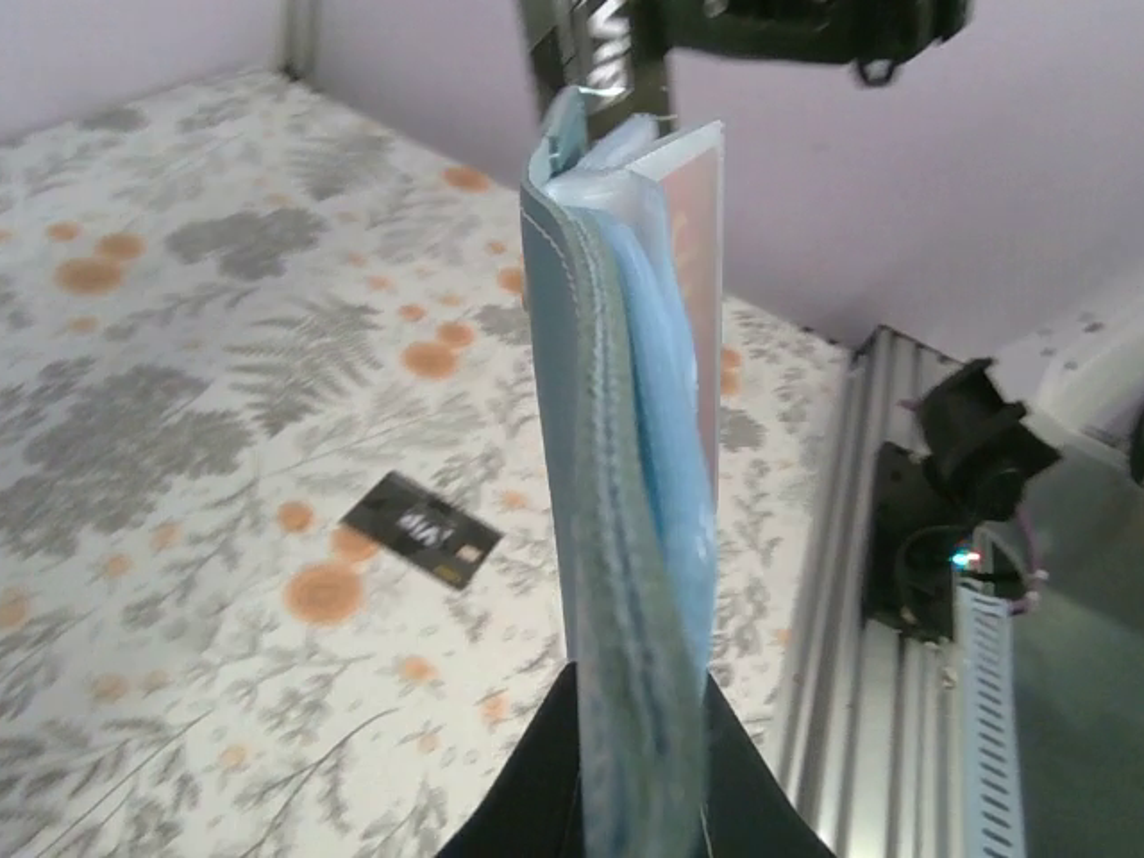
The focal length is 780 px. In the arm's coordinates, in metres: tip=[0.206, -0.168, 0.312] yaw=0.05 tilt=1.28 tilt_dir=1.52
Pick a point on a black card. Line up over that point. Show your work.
Black card: pixel (401, 517)
Going straight down, the gripper lands at: (638, 706)
Gap right in the picture ≈ -0.054 m
Gap up in the picture ≈ 0.267 m
Picture right, in the arm's axes = (cos(yaw), sin(yaw)) = (cos(0.05), sin(0.05)) = (0.999, 0.050)
Picture up, in the arm's axes = (-sin(yaw), cos(yaw)) = (-0.050, 0.999)
Move = gap right × picture right + gap up × picture up = -0.054 × (0.999, 0.050) + 0.267 × (-0.050, 0.999) = (-0.067, 0.264) m
Goal = tip + move = (0.206, -0.168) + (-0.067, 0.264) = (0.139, 0.096) m
Length of the move = √((-0.067)² + 0.264²) = 0.272 m
Lined up to begin with (within 0.02 m)? 0.272 ≥ 0.02, so no
